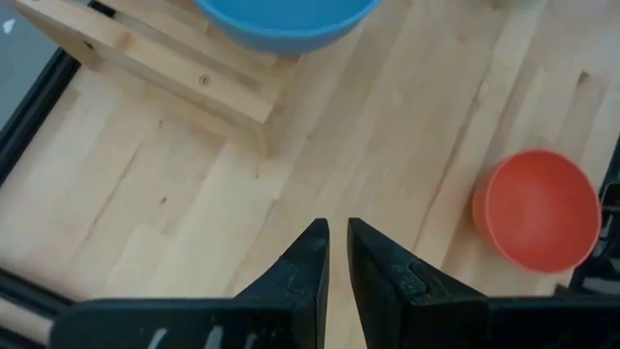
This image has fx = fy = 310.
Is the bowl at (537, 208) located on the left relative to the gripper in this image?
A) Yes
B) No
B) No
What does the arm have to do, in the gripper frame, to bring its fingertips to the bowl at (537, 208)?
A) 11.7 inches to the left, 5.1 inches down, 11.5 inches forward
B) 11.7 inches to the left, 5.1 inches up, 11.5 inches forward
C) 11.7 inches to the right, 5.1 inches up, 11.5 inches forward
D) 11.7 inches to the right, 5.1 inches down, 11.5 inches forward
D) 11.7 inches to the right, 5.1 inches down, 11.5 inches forward
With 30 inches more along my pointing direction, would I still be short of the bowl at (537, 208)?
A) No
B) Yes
A) No
